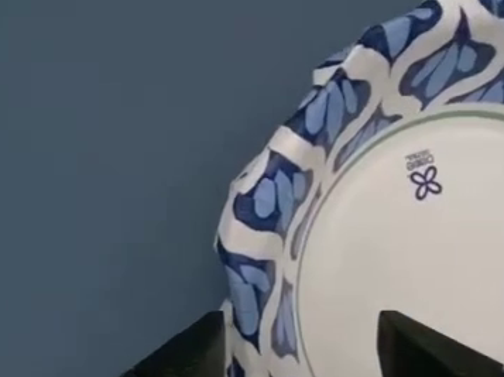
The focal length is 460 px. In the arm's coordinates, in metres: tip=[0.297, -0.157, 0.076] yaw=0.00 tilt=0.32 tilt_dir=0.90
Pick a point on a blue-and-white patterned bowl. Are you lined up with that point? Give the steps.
Blue-and-white patterned bowl: at (472, 192)
Spot straight below the gripper: (286, 317)
Offset right in the image ~ 0.071 m
Offset up in the image ~ 0.035 m
Image right, in the arm's axes = (cos(yaw), sin(yaw)) = (cos(0.00), sin(0.00)) = (1.000, 0.000)
Image up, in the arm's axes = (-sin(yaw), cos(yaw)) = (0.000, 1.000)
Move = offset right * image right + offset up * image up = 0.071 * (1.000, 0.000) + 0.035 * (0.000, 1.000) = (0.071, 0.035) m
Target = tip + move = (0.297, -0.157) + (0.071, 0.035) = (0.368, -0.122) m
Distance to move = sqrt(0.071**2 + 0.035**2) = 0.079 m
Lined up (within 0.02 m)? 0.079 >= 0.02, so no
